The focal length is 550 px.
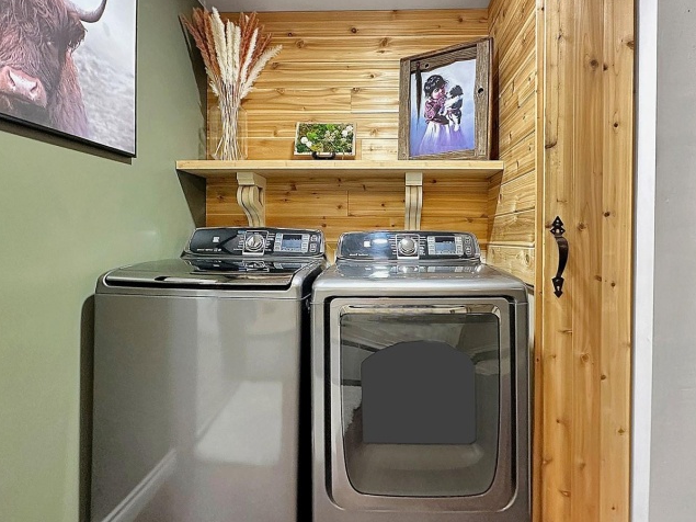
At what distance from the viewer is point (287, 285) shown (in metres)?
1.68

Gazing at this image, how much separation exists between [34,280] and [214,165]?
104 centimetres

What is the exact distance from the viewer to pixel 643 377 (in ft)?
5.70

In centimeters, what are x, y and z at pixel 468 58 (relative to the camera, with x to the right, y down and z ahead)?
(52, -88, 247)

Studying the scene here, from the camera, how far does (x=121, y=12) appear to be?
180 centimetres

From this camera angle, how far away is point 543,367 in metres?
1.83

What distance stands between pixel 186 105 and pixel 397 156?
1.01 metres

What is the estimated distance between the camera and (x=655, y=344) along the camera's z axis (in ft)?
5.49

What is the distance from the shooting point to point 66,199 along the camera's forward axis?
1556 mm

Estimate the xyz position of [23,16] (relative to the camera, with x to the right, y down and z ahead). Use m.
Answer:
(-0.82, -0.61, 1.32)

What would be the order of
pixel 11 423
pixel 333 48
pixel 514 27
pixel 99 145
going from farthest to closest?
pixel 333 48 → pixel 514 27 → pixel 99 145 → pixel 11 423

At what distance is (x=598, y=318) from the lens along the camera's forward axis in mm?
1817

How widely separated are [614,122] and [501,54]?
0.77 m

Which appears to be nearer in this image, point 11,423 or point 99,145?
point 11,423

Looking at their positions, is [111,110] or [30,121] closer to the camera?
[30,121]

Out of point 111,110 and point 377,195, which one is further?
point 377,195

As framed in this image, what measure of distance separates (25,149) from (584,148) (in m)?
1.63

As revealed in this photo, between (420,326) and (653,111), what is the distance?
2.96ft

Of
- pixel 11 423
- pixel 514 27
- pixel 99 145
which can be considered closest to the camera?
pixel 11 423

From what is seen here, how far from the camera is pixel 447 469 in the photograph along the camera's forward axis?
1.70 metres

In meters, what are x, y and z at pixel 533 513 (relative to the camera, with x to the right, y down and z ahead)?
(0.60, 0.83, 1.87)

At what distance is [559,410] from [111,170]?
167 centimetres

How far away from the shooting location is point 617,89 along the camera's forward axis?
1.79 m
